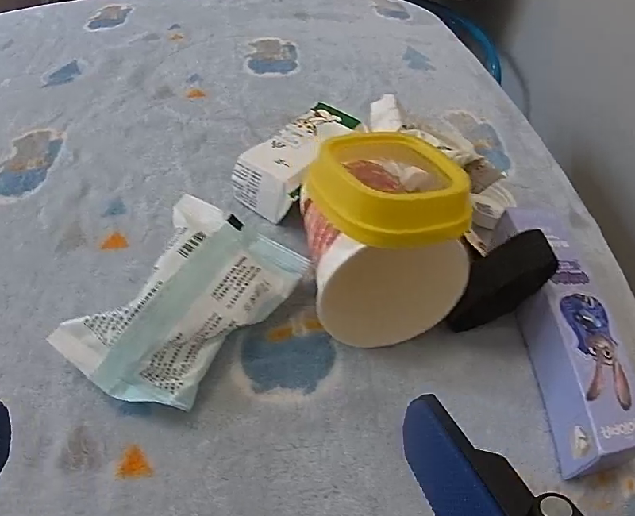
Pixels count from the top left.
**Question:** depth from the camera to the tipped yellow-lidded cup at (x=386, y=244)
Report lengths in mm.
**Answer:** 191 mm

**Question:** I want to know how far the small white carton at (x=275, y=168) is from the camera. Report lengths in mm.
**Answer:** 276 mm

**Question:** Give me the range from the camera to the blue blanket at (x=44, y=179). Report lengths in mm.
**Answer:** 293 mm

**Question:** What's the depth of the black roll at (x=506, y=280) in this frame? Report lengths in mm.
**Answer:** 222 mm

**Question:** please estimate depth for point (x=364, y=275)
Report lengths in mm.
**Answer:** 201 mm

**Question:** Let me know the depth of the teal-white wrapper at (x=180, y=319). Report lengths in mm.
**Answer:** 201 mm

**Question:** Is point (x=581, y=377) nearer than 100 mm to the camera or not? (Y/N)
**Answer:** N

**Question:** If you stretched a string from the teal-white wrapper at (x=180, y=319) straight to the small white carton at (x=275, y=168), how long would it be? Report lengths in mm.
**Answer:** 113 mm

